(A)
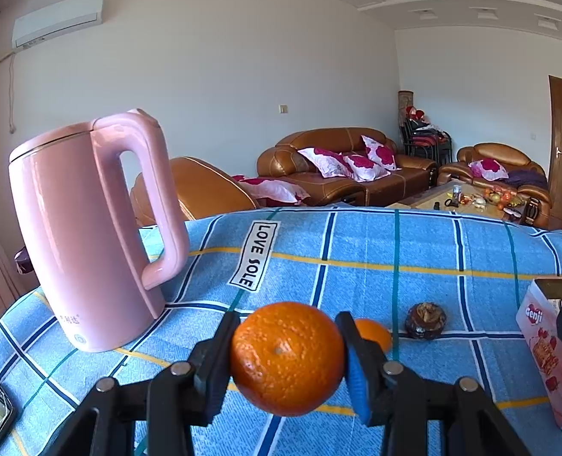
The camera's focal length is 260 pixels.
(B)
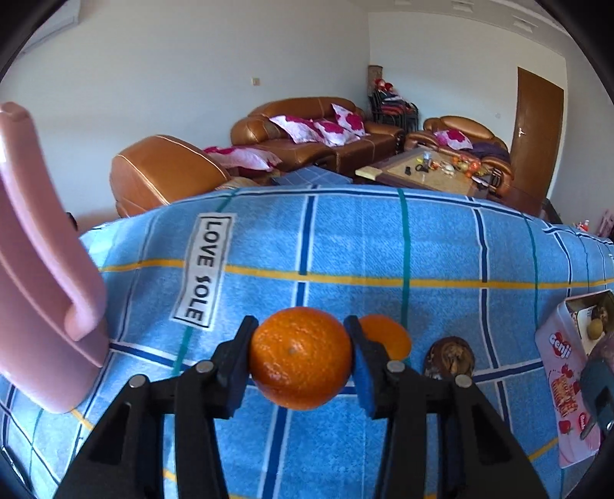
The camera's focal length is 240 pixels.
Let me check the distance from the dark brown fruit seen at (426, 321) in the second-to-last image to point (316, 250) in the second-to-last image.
approx 14.2 centimeters
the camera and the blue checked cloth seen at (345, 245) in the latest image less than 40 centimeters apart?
yes
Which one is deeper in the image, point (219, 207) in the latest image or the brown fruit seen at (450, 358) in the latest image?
The farther one is point (219, 207) in the latest image.
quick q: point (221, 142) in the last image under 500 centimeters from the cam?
yes
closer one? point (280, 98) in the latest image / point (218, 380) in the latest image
Point (218, 380) in the latest image, it seems.
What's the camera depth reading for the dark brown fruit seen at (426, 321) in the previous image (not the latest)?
18.6 centimeters from the camera.
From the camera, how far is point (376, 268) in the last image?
I'd estimate 16.9 centimeters.
